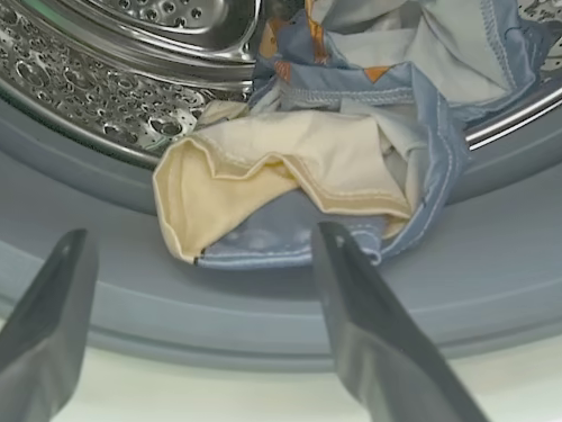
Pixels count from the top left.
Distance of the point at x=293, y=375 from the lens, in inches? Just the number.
7.6
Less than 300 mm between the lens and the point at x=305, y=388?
Yes.
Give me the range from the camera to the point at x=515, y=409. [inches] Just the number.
8.3
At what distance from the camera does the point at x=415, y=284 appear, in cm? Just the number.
19.7
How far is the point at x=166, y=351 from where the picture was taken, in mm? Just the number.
174
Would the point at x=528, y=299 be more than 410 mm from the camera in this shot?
No.
